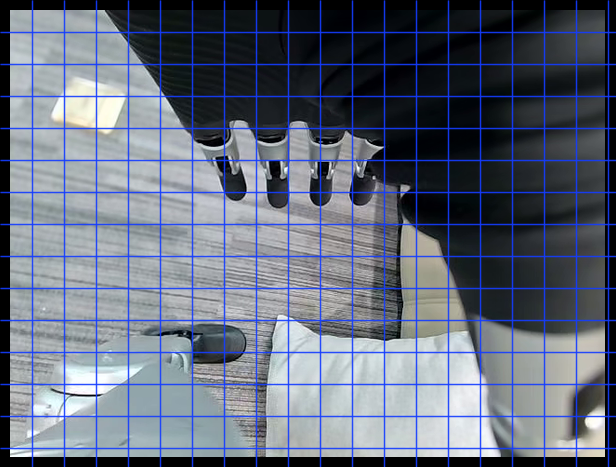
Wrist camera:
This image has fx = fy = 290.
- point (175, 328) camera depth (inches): 20.4
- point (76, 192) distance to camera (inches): 21.5
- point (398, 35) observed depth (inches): 1.9
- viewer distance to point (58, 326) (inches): 18.8
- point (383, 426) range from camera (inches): 12.7
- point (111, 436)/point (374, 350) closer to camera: point (111, 436)
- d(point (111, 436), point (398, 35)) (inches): 7.8
